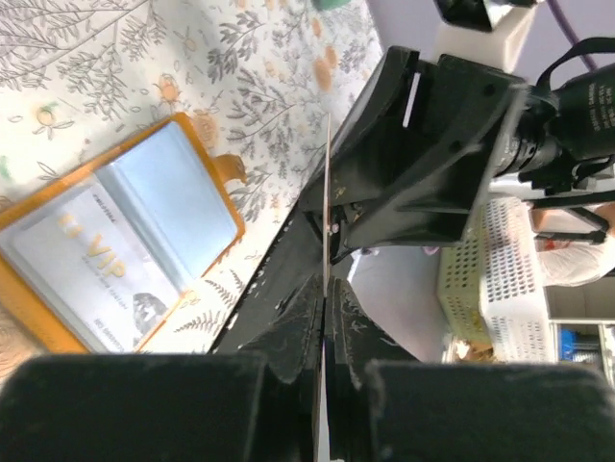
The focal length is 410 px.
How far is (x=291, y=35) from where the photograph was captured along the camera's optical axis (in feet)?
1.445

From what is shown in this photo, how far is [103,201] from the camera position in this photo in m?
0.239

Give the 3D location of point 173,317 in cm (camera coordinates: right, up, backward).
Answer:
(-9.0, -5.8, -28.3)

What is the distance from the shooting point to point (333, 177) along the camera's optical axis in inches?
10.57

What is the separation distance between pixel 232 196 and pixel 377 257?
28.7 centimetres

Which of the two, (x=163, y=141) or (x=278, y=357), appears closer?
(x=278, y=357)

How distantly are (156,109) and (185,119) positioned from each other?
0.066 feet

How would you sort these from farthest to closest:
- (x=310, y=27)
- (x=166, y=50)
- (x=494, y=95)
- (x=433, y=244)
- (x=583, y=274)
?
(x=583, y=274), (x=310, y=27), (x=166, y=50), (x=433, y=244), (x=494, y=95)

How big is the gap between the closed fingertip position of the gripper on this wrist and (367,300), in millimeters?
396

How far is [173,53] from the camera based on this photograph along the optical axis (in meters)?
0.303

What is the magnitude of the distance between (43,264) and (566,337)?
461.1cm

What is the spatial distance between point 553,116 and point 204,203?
0.809 feet

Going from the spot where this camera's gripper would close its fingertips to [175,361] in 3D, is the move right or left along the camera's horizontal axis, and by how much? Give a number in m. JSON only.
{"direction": "left", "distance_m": 0.018}

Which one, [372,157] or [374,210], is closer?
[374,210]

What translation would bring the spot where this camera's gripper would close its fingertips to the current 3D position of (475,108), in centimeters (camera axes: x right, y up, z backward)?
(8.2, 8.6, -6.7)

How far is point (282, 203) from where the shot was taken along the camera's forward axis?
400 millimetres

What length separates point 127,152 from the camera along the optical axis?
25.2 centimetres

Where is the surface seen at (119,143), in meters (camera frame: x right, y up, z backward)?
(-0.115, 0.054, -0.262)

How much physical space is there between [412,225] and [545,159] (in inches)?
5.25

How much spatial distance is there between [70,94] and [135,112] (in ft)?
0.131

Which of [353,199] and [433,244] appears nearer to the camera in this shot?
[433,244]

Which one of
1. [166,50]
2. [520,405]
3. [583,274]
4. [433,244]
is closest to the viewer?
[520,405]

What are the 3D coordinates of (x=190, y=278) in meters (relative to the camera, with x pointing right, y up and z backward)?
(-0.078, -0.032, -0.284)

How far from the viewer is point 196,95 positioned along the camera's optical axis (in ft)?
1.044

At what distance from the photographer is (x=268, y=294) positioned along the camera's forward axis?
1.210 ft

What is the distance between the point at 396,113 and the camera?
26.5 centimetres

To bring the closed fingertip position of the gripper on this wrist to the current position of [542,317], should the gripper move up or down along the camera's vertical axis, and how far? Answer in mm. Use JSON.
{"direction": "down", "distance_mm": 121}
